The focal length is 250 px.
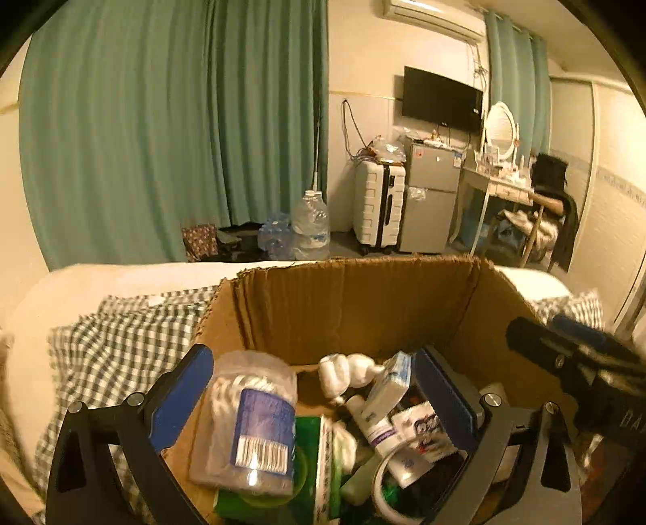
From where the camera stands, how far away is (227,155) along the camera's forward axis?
1713mm

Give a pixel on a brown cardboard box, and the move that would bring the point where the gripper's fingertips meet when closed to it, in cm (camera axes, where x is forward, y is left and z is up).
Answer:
(355, 307), offset (11.1, -4.2, 0.5)

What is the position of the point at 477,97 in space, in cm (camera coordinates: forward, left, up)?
(127.1, -132.8, 144.9)

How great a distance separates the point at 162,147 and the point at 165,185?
8.51 inches

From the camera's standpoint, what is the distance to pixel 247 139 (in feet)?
5.493

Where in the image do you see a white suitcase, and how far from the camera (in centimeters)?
(380, 206), 151.9 centimeters

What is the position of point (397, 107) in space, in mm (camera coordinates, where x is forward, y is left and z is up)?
(1474, -636, 1273)

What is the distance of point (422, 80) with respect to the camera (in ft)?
4.189

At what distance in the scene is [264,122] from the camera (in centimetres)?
161.2

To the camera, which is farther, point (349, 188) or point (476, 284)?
point (349, 188)

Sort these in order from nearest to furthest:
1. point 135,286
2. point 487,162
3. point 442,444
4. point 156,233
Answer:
point 442,444 < point 135,286 < point 156,233 < point 487,162

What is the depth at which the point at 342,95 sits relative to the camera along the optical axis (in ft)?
4.825

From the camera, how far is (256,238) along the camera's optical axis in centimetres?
173.0

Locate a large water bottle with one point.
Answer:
(310, 226)

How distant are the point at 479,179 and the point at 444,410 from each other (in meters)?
1.945

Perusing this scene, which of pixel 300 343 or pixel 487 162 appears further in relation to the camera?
pixel 487 162

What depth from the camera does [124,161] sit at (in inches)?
29.94

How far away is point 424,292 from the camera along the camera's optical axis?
0.237 meters

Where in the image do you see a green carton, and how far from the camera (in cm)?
[310,464], 12.8 cm

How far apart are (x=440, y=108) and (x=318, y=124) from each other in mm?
966

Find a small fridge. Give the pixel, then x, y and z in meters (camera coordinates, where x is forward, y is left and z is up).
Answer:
(432, 202), at (1.502, -0.811, 0.504)

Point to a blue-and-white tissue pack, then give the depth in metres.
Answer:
(390, 379), 0.190 metres

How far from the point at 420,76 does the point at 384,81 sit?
0.284 m
